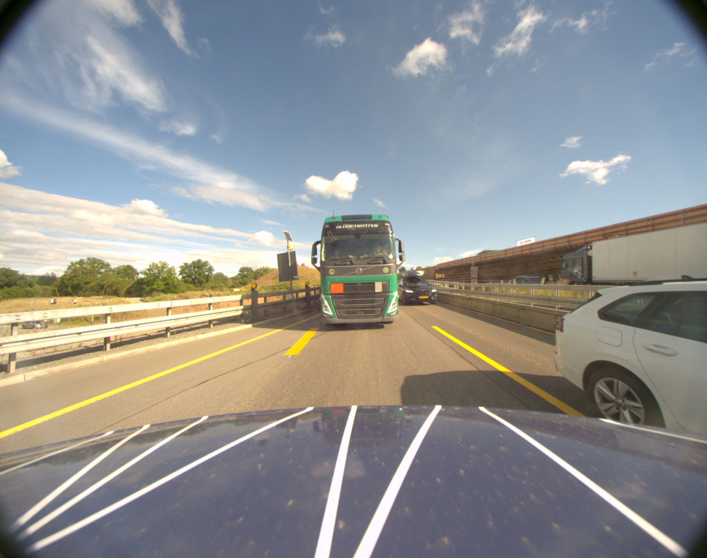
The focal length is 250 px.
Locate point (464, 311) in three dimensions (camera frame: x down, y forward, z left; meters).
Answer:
(1.42, 12.00, -5.30)

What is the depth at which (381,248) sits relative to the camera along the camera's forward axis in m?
9.36

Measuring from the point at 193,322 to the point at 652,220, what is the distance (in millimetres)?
31129

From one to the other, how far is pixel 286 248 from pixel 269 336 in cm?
692

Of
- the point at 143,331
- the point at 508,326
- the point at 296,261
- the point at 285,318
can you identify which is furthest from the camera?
the point at 296,261

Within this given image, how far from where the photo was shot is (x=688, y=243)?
13.3 metres

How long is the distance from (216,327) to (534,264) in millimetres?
40021

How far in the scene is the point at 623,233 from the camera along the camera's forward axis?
21.5 m

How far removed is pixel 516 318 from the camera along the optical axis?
8100mm

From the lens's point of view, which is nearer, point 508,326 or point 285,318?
point 508,326

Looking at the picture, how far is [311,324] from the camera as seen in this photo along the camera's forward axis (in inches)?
381

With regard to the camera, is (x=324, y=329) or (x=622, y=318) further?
(x=324, y=329)

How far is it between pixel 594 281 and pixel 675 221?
23.0ft

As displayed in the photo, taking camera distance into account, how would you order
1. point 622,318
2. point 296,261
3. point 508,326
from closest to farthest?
1. point 622,318
2. point 508,326
3. point 296,261

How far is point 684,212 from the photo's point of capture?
17.6 metres

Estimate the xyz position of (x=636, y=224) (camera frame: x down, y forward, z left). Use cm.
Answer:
(-470, 2058, -2337)

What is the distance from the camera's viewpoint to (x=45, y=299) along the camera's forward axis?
20.5ft

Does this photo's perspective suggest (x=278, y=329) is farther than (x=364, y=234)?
Yes

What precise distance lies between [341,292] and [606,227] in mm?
28841

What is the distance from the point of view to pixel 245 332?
853 centimetres

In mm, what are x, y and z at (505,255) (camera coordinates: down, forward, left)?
(-4025, 37816, -22965)

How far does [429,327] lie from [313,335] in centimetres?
383

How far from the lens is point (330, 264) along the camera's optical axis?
329 inches
